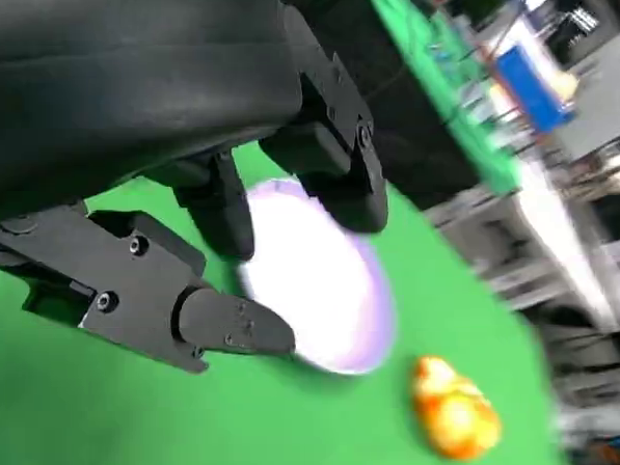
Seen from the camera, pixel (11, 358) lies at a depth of 202 mm.
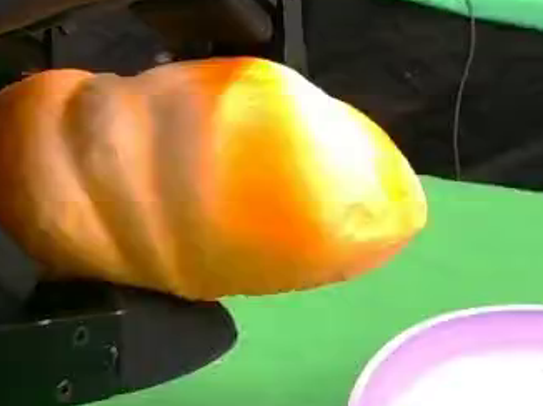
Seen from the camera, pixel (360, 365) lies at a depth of 255 mm.
